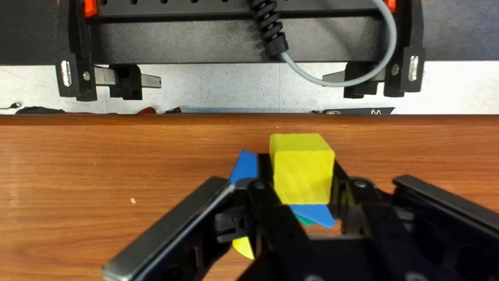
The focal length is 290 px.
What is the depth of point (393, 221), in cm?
9.7
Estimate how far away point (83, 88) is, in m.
0.24
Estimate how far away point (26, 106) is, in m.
1.01
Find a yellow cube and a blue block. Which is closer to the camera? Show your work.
Yellow cube: pixel (302, 153), depth: about 14.4 cm
Blue block: pixel (316, 213), depth: about 21.5 cm
Comparison: 14.4 < 21.5
Closer: yellow cube
